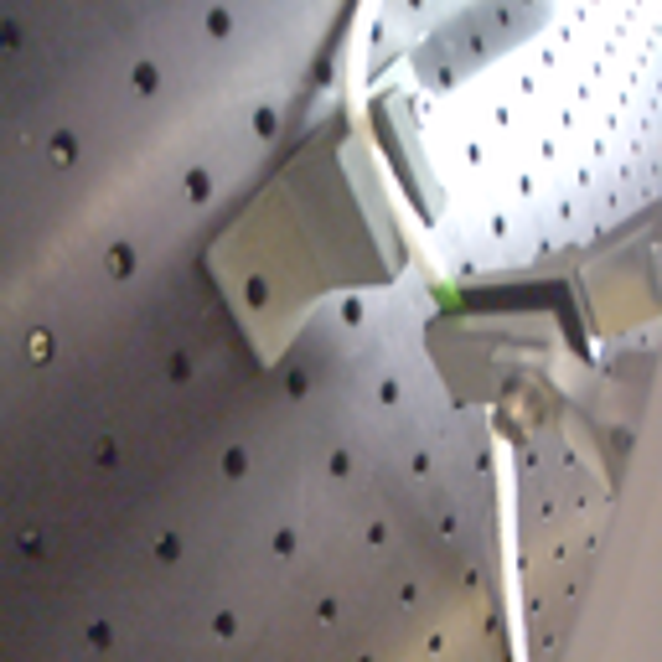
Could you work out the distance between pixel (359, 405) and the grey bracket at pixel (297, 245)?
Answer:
4.3 centimeters.
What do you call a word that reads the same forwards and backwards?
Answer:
It's called a palindrome.
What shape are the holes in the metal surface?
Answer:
They look round.
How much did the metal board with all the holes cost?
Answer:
I can't tell its price from a photo.
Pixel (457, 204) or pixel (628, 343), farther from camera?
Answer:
Pixel (628, 343).
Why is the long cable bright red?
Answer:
The cable is actually white or off-white, not red.
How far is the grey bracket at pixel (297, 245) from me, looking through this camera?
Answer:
14.6 centimeters.
